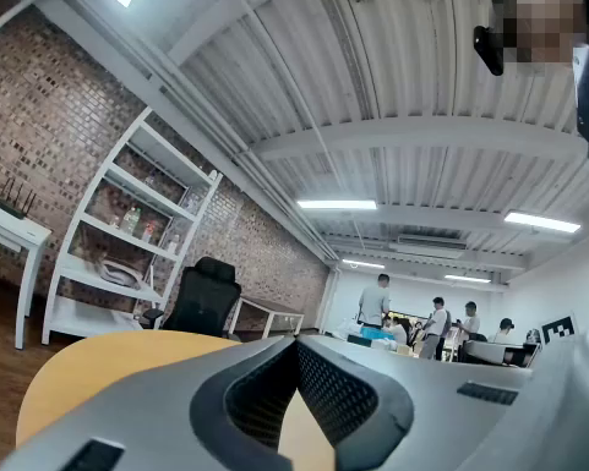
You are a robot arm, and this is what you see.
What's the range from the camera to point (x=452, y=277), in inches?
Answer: Somewhere near 145 inches.
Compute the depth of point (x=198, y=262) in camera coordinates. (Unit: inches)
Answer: The depth is 55 inches.
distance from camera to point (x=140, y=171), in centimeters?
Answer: Approximately 163 centimeters.
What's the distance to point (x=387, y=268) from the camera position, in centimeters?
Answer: That's 492 centimeters.
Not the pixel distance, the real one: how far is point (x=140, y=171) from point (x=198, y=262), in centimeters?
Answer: Roughly 130 centimeters.
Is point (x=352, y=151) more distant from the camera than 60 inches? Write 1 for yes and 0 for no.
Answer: 1
